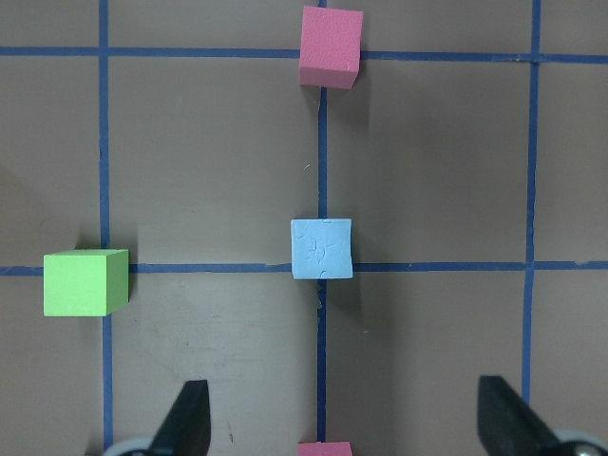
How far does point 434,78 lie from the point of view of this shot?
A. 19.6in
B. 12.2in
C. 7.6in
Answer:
A
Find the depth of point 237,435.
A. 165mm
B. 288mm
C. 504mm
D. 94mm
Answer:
C
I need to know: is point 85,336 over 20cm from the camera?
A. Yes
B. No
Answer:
A
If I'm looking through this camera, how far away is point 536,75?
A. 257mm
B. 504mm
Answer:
B
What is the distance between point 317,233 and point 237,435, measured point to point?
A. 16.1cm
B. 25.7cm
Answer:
B
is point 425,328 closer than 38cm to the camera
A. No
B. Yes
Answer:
A
